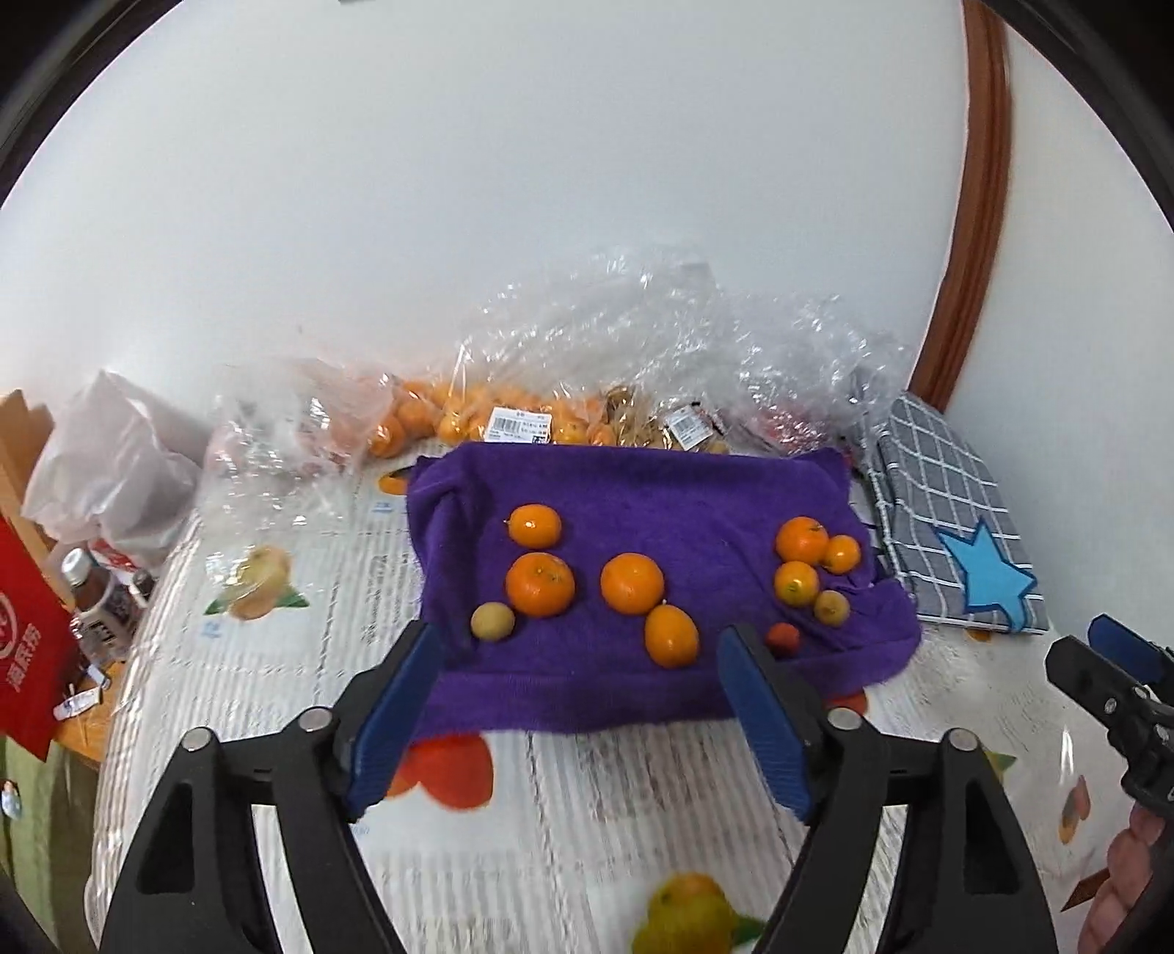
**Can you confirm whether the orange at pixel 629,581 is wider than 3 centimeters? (yes/no)**
Yes

**Please state how far the orange at pixel 629,581 has to travel left/right, up/down and forward/back, in directions relative to the camera, to get to the purple towel at pixel 706,514. In cm, please. Positive means right and up and forward.**
7.4, 4.0, 8.9

